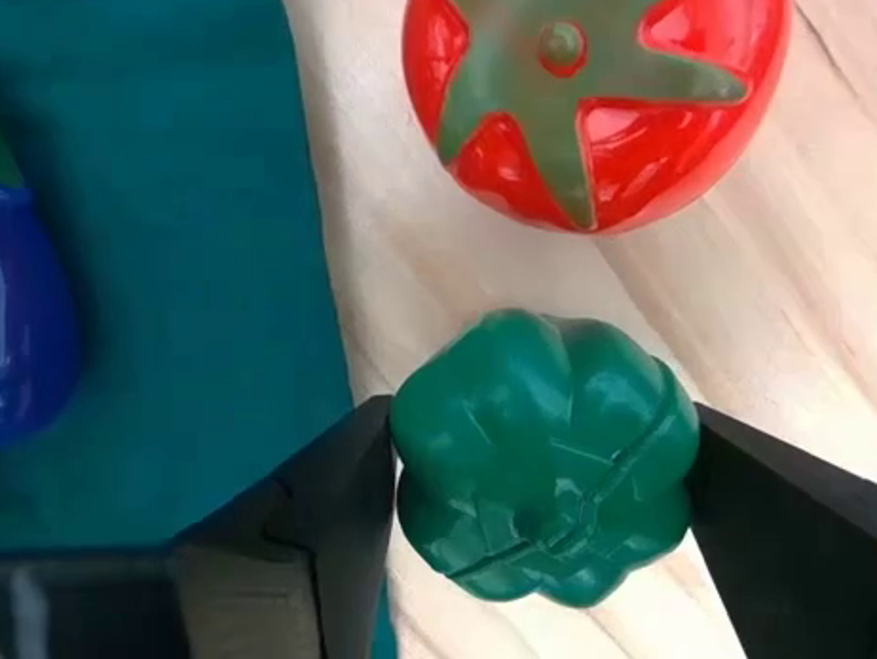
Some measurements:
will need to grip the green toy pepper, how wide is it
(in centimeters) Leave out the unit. 4.4
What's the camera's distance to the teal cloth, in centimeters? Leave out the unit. 12.6
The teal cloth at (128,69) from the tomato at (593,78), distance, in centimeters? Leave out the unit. 10.0
